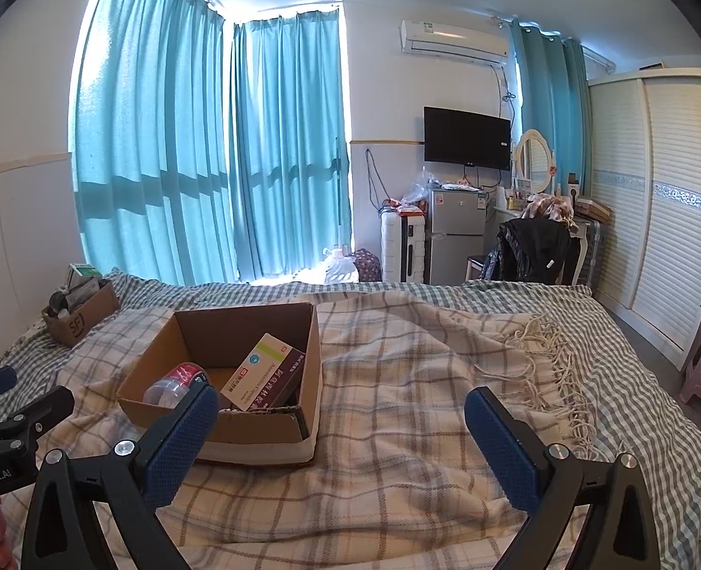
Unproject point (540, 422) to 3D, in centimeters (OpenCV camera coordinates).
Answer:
(21.4, 15.0, 25.5)

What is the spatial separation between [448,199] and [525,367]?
167.8cm

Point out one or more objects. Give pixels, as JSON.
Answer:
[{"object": "wardrobe", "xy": [656, 207]}]

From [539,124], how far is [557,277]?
1613 mm

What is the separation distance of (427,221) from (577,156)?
1693 millimetres

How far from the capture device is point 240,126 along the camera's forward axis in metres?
2.02

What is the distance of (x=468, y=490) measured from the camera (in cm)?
21.6

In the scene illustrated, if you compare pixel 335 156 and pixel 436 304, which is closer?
pixel 436 304

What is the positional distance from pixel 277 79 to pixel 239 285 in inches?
81.71

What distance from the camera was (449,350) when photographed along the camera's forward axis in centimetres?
39.3

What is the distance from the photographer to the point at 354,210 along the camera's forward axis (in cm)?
226.5

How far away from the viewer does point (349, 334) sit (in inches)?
18.83

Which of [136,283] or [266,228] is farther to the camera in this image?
[266,228]

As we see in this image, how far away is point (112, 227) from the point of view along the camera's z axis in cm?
91.7

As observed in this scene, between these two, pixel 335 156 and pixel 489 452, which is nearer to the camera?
pixel 489 452

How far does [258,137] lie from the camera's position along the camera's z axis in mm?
2101

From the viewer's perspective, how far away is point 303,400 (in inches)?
9.81

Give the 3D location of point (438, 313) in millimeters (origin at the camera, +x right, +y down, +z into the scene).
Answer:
(139, 45, 454)
